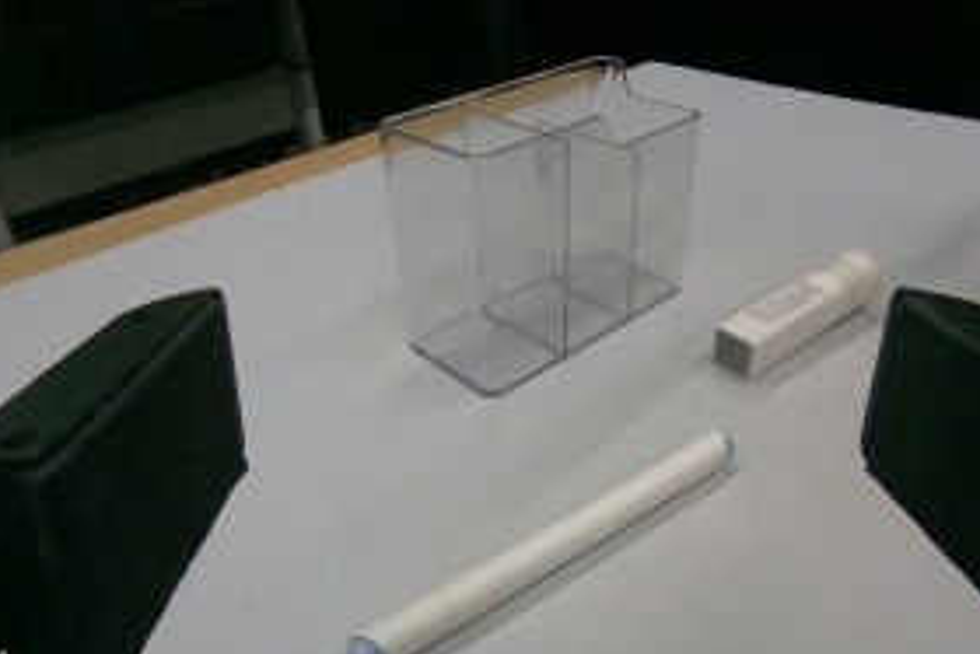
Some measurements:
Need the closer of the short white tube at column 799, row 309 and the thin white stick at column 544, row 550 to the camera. the thin white stick
